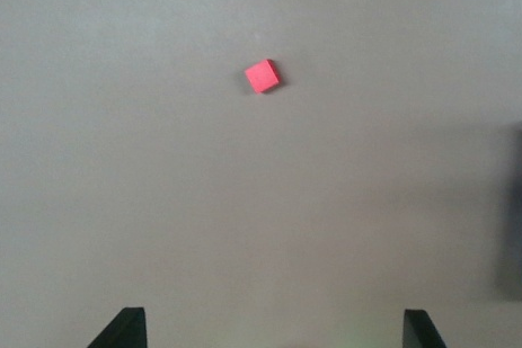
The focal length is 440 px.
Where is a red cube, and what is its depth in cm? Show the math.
Location: (262, 76)
Opposite edges: (249, 84), (277, 70)
Apparent size = sqrt((277 - 249)**2 + (84 - 70)**2) = 31 px
Physical size ~ 4.3 cm
Depth = focal length * physical size / apparent size = 440 * 4.3 / 31 = 61.0 cm
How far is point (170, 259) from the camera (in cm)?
68.1
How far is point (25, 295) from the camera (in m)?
0.716
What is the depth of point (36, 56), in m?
0.617
